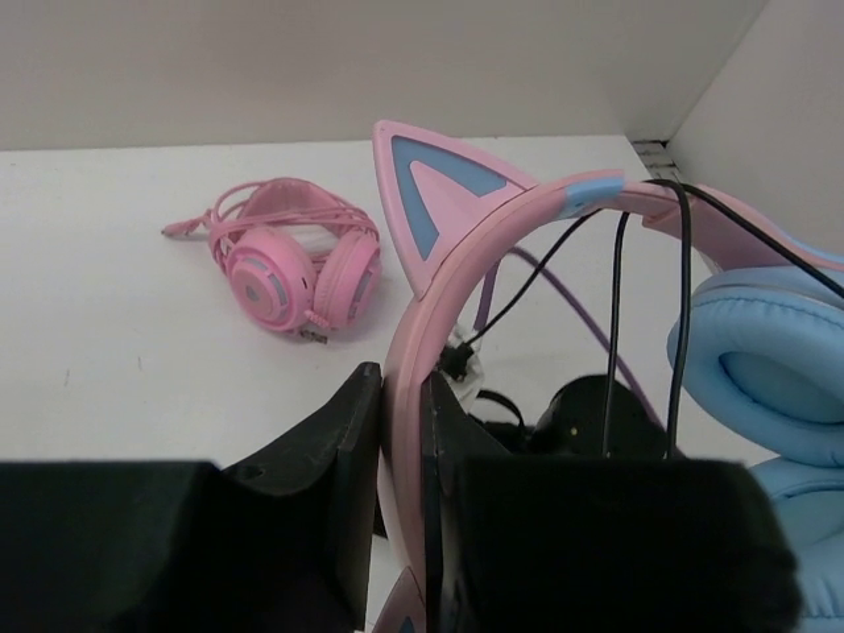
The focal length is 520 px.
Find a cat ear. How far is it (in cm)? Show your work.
Location: (441, 185)
Edge pixels: (374, 134), (469, 231)
Apparent size = sqrt((469 - 374)**2 + (231 - 134)**2) = 136 px
Real size ~ 3.8 cm
Depth = focal length * real size / apparent size = 520 * 3.8 / 136 = 14.5 cm
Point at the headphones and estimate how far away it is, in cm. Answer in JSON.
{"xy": [288, 289], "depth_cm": 49.2}
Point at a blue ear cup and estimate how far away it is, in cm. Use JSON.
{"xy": [766, 336], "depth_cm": 17.2}
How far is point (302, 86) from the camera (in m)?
0.65
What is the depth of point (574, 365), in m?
0.60
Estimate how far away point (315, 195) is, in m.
0.61
